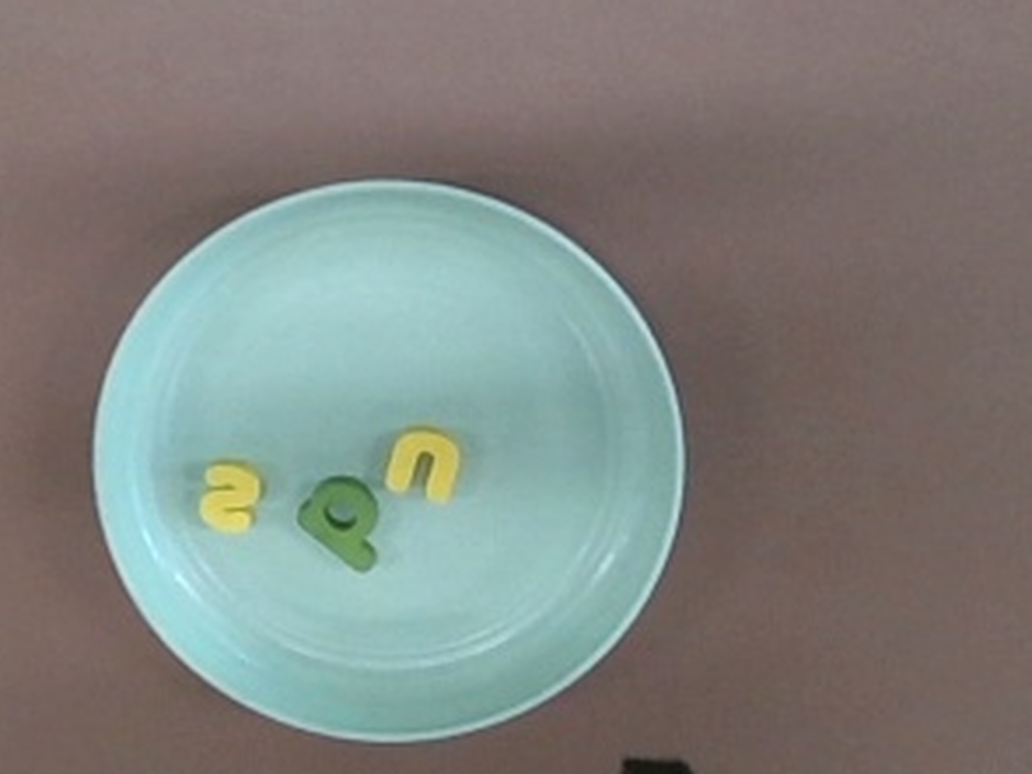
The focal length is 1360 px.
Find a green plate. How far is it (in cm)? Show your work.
Pixel: (358, 313)
Edges: (96, 462), (683, 462)
Apparent size = 683 − 96 = 587 px
True size ≈ 19.8 cm
Depth = focal length × true size ÷ apparent size = 1360 × 19.8 ÷ 587 = 45.9 cm
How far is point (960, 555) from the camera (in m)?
0.475
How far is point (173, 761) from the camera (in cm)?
51.4
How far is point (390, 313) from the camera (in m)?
0.468
